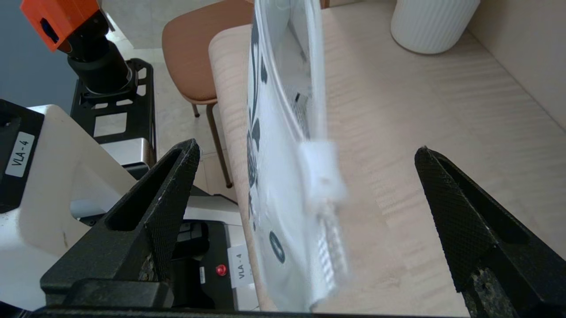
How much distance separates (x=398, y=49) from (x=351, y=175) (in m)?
0.208

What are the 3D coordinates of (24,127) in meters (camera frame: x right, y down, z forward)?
(-0.218, -0.025, 0.235)

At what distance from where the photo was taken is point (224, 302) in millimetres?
708

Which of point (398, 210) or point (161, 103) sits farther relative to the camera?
point (161, 103)

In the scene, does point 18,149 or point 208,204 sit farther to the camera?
point 208,204

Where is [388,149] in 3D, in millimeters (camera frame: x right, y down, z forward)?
(110, -9, 304)

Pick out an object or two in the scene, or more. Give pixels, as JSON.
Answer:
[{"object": "bag", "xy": [283, 145]}, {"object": "slider", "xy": [323, 174]}]

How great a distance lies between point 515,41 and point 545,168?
0.522 ft

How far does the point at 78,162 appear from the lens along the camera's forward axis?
29.1cm

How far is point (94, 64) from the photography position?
0.504 meters

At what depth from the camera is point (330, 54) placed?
1.260 ft

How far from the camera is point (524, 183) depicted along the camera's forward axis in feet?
0.893

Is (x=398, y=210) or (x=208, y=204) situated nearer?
(x=398, y=210)

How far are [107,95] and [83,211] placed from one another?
25.8 centimetres

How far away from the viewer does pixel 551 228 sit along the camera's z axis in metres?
0.247

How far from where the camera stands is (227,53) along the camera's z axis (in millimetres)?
398

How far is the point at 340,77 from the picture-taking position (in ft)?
1.192

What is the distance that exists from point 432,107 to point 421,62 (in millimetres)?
76
